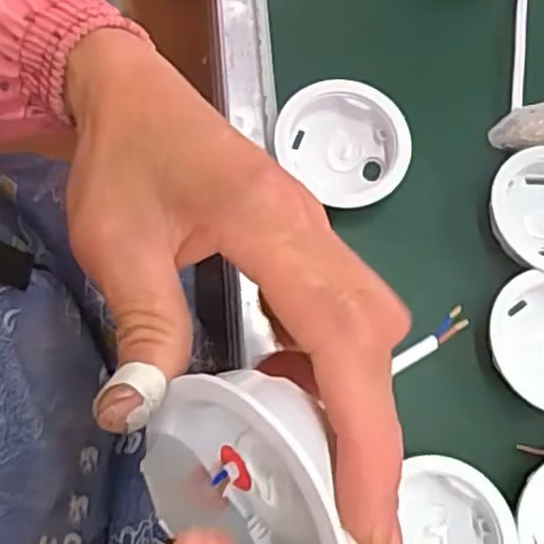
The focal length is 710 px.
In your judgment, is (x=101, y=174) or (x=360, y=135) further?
(x=360, y=135)

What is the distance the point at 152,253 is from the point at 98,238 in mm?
17

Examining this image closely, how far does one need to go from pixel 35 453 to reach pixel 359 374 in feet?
0.955

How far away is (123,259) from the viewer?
0.690 feet

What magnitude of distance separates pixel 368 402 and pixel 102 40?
154mm

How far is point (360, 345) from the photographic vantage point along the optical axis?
0.599ft

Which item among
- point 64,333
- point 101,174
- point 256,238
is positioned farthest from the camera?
point 64,333

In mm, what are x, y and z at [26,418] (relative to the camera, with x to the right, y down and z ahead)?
(-140, 82, 415)

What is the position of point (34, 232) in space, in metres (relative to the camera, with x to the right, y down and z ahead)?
(-0.163, -0.028, 0.484)

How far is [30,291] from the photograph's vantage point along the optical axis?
45.3 cm

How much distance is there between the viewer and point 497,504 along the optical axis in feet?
1.164

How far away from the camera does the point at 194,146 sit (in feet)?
0.692

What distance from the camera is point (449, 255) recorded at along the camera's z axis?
0.422 m

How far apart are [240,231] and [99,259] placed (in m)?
0.045

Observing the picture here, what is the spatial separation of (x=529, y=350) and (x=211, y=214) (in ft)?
0.820

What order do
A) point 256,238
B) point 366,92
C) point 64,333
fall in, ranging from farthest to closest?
point 64,333 > point 366,92 > point 256,238

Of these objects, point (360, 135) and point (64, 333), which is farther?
point (64, 333)

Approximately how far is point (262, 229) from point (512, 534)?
23.3 centimetres

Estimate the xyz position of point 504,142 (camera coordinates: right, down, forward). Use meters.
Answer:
(0.131, -0.075, 0.404)

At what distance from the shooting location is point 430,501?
37.2 centimetres

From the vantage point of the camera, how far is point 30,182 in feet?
1.597

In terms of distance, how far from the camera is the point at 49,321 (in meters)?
0.460

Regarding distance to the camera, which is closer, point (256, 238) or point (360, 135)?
point (256, 238)
